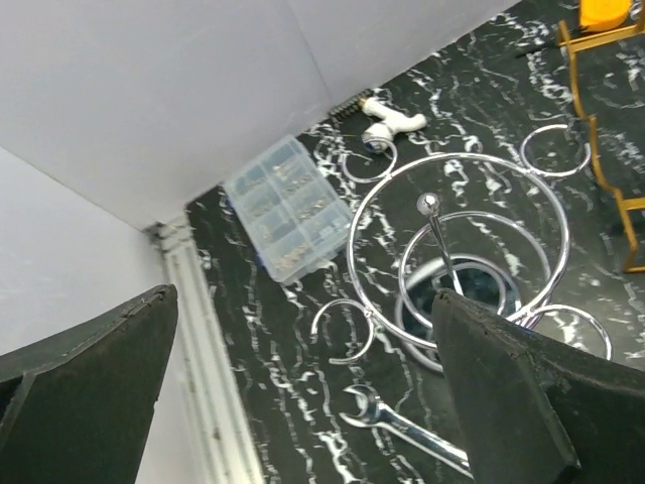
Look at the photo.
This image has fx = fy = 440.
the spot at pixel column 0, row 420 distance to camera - 6 cm
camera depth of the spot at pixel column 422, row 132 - 64 cm
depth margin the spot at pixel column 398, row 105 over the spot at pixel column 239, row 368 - 9 cm
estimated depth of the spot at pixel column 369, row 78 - 68 cm
